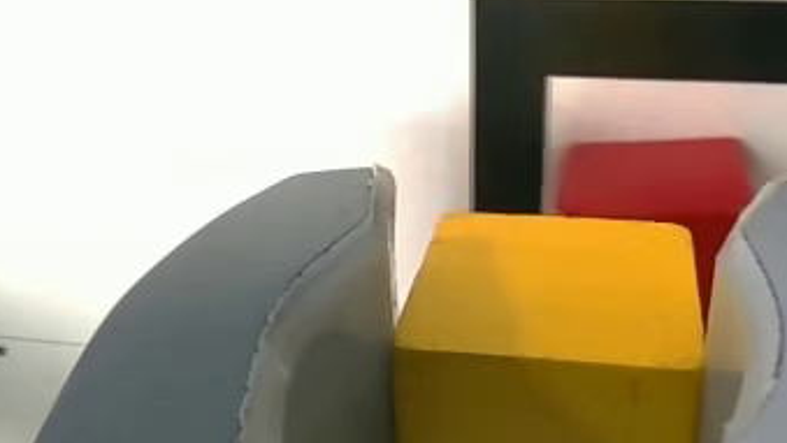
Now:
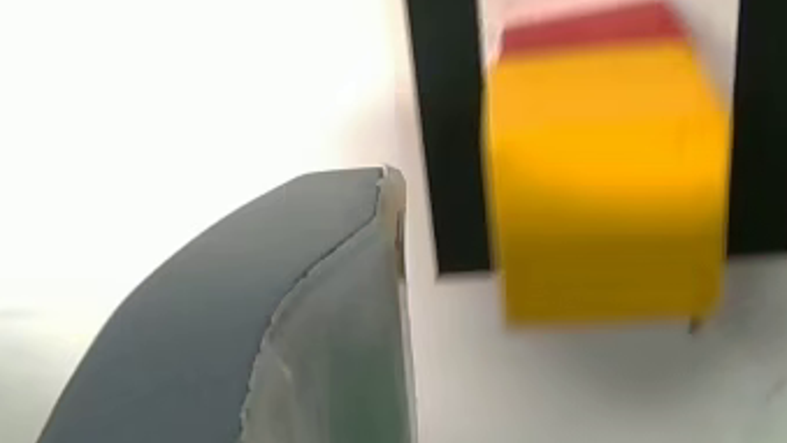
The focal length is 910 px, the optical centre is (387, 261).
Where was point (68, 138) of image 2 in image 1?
[125, 186]
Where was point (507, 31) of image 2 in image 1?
[572, 145]
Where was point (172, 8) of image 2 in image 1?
[241, 78]
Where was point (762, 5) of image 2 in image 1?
out of view
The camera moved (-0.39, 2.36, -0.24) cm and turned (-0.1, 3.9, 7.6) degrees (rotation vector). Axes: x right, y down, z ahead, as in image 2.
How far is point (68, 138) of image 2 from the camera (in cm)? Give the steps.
Match in image 1: (125, 186)
Lens distortion: small
Corrected for the turn = (125, 186) rotated by (0.1, -3.9, -7.6) degrees = (49, 223)
Disparity in y = 223 - 138 = 85 px
Pixels from centre = 223 - 261 = -38 px
Depth = (focal length * move down - pixels from centre * move ahead) / disparity = (910 * 2.36 - (-38) * (-0.24)) / 85 = (2147.6 - 9.12) / 85 = 2138.48 / 85 = 25.2 cm
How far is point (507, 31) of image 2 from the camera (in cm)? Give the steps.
Match in image 1: (572, 145)
Lens distortion: small
Corrected for the turn = (572, 145) rotated by (0.1, -3.9, -7.6) degrees = (492, 126)
Disparity in y = 126 - 31 = 95 px
Pixels from centre = 126 - 261 = -135 px
Depth = (focal length * move down - pixels from centre * move ahead) / disparity = (910 * 2.36 - (-135) * (-0.24)) / 95 = (2147.6 - 32.4) / 95 = 2115.2 / 95 = 22.3 cm
